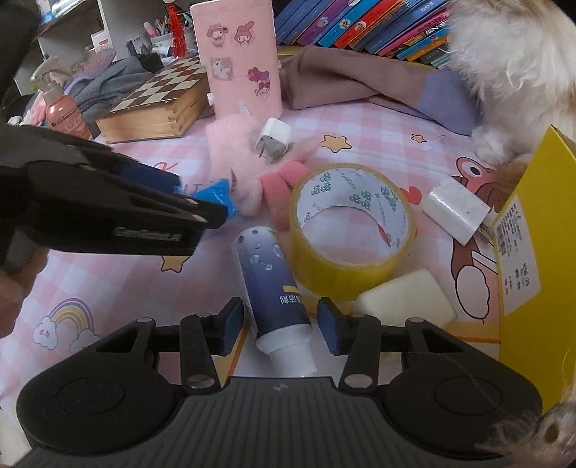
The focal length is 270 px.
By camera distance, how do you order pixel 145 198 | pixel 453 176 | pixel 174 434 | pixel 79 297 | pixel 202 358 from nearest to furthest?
pixel 174 434
pixel 202 358
pixel 145 198
pixel 79 297
pixel 453 176

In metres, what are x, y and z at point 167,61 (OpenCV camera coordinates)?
(-0.270, -0.429, 0.502)

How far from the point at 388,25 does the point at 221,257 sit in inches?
18.52

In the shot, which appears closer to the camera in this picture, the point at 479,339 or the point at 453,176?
the point at 479,339

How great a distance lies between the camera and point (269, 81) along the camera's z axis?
0.859 feet

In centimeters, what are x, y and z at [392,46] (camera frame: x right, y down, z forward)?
(20.2, -34.5, 35.9)

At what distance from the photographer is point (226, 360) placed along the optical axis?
15.3cm

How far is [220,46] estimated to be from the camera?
0.709 feet

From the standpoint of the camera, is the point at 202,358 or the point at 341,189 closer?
the point at 202,358

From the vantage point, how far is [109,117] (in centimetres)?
29.1

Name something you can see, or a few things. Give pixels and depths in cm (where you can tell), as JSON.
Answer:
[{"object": "yellow box", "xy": [533, 274]}, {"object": "cream block", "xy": [407, 299], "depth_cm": 13.8}, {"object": "yellow tape roll", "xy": [351, 230], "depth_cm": 20.5}, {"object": "dark blue tube", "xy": [274, 288], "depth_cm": 12.9}]

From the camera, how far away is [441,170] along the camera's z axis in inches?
9.66

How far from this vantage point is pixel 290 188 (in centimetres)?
22.7

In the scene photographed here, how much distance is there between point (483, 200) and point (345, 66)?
0.821 ft

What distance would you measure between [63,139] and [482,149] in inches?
16.39

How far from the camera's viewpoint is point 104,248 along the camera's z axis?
8.9cm

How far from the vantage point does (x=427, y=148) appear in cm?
26.8

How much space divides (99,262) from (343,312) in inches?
8.19
